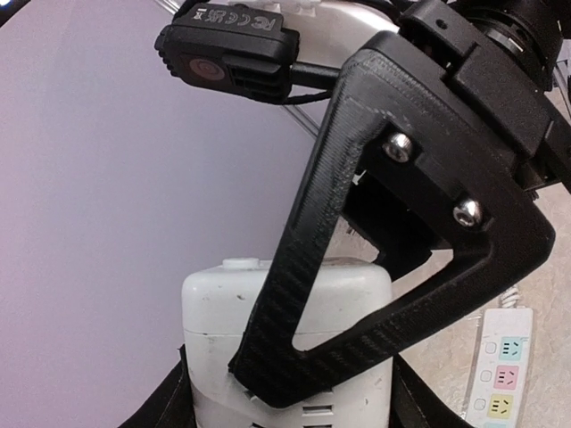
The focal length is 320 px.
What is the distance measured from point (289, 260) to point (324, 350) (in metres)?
0.021

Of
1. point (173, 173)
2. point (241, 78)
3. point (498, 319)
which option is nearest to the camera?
point (241, 78)

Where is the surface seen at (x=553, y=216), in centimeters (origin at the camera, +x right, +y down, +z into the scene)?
(44.6, 0.3, 39.5)

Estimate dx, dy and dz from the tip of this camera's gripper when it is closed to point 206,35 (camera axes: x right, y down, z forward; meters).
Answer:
(-0.029, -0.113, 0.000)

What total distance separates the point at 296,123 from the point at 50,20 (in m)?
0.768

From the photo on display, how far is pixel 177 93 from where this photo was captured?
701 mm

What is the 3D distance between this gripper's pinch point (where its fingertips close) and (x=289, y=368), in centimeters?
3.3

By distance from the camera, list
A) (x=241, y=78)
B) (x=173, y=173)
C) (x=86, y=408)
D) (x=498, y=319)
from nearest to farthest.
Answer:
(x=241, y=78)
(x=498, y=319)
(x=86, y=408)
(x=173, y=173)

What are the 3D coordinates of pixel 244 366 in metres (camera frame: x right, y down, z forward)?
(-0.010, 0.036, 0.068)

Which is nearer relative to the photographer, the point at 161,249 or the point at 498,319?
the point at 498,319

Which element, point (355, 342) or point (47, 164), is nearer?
point (355, 342)

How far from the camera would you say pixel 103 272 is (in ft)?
1.783

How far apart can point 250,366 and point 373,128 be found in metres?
0.059

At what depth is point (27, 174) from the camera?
454mm

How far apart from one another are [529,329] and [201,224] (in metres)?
0.670

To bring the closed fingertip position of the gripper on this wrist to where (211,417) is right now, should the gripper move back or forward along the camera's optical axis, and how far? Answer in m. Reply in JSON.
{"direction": "back", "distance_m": 0.023}

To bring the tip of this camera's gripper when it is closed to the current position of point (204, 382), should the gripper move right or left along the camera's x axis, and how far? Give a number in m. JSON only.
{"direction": "left", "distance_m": 0.022}

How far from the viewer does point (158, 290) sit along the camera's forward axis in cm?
61.6

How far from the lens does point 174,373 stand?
0.246ft

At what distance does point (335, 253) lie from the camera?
732mm

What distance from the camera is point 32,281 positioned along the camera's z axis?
44.1 cm

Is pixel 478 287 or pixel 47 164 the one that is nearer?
pixel 478 287

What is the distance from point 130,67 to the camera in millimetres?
618

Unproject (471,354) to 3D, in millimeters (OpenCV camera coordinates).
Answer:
(287, 217, 398)

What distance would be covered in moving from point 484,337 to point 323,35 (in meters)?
0.459

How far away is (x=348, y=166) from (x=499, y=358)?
0.452 metres

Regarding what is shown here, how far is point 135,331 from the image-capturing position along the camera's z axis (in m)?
0.567
